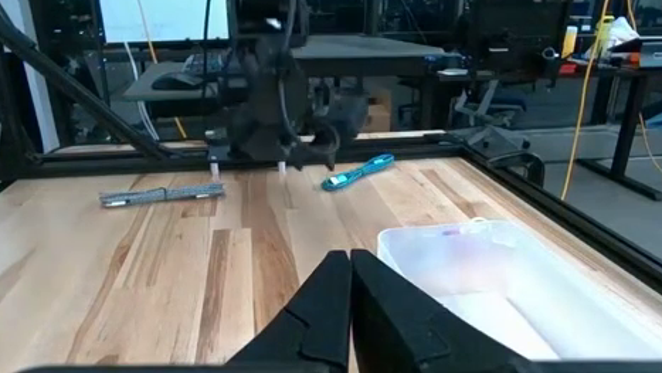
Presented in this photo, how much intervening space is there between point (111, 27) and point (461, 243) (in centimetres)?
287.7

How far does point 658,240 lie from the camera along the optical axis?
231.9cm

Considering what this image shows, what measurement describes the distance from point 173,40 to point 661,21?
12.756 feet

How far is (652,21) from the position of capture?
388.0cm

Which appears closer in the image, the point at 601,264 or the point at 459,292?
the point at 459,292

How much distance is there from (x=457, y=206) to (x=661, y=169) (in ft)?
11.23

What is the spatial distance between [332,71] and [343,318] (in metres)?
1.08

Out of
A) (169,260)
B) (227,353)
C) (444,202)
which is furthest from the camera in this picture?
(444,202)

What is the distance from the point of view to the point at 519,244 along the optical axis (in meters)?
0.41

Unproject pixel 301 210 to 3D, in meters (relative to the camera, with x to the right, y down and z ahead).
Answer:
(-0.039, 0.031, 0.586)

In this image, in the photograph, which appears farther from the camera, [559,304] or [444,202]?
[444,202]

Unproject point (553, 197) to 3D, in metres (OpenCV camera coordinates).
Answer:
(0.286, 0.015, 0.601)

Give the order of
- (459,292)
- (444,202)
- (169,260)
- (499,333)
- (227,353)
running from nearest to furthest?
1. (227,353)
2. (499,333)
3. (459,292)
4. (169,260)
5. (444,202)

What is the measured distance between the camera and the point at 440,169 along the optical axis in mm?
733

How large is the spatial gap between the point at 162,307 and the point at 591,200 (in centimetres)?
292.5

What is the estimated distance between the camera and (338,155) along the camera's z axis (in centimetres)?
77.4

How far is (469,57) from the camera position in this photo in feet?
7.96

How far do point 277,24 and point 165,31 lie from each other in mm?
2524

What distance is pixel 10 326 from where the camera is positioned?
0.36 meters

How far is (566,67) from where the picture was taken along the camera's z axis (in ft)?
8.02

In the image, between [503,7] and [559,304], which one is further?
[503,7]

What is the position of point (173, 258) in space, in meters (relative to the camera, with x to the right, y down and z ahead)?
(-0.165, 0.076, 0.469)

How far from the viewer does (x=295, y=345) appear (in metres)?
0.06
